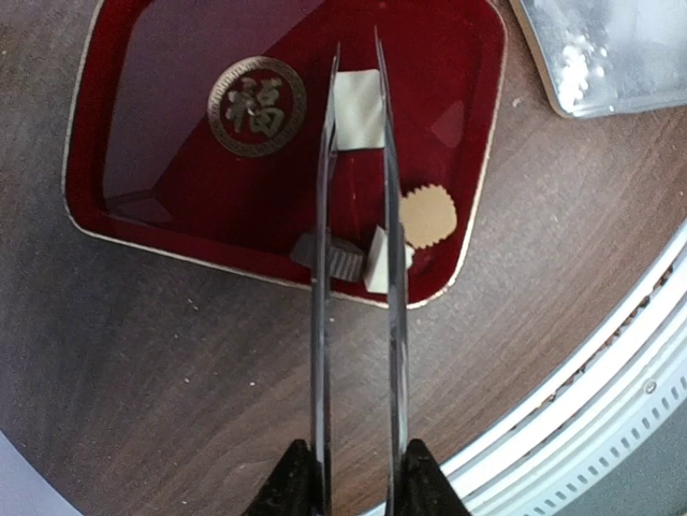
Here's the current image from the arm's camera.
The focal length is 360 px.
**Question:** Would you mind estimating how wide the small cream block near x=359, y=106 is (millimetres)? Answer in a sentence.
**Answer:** Measured across, the small cream block near x=359, y=106 comes to 20 mm.

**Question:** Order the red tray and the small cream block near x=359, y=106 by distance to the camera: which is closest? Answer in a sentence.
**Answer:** Comparing the red tray and the small cream block near x=359, y=106, the smaller distance from the camera belongs to the small cream block.

